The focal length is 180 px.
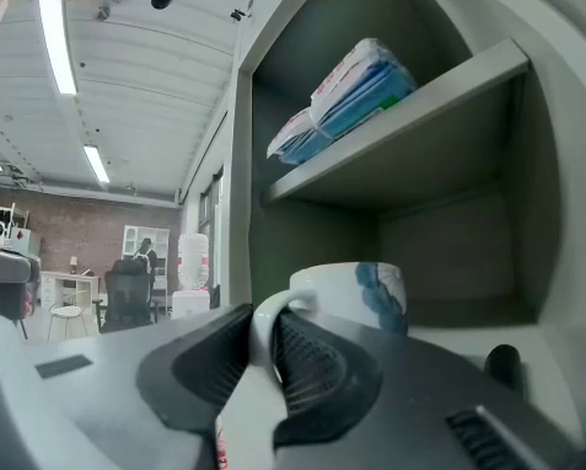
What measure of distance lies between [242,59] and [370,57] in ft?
0.832

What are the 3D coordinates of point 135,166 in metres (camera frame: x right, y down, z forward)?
(-2.825, -1.170, 2.481)

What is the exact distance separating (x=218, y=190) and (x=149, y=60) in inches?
80.40

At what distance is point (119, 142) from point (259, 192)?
3222mm

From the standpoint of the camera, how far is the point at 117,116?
1396 mm

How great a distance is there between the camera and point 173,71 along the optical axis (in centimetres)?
117.4

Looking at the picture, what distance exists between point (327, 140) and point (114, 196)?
181.80 inches

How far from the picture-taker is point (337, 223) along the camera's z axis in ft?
1.084

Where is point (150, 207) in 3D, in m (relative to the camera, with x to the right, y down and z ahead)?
(-3.109, -0.534, 3.320)

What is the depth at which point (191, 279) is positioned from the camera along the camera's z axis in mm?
1316

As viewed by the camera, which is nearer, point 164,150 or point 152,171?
point 164,150

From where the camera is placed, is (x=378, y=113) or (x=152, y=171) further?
(x=152, y=171)

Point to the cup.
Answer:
(369, 292)

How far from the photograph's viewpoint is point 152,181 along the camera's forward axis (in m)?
3.119

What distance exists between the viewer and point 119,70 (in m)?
0.903

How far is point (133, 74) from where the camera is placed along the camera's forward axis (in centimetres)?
101.2

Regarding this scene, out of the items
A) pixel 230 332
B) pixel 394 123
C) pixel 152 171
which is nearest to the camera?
pixel 230 332

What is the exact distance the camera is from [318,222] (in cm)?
29.8
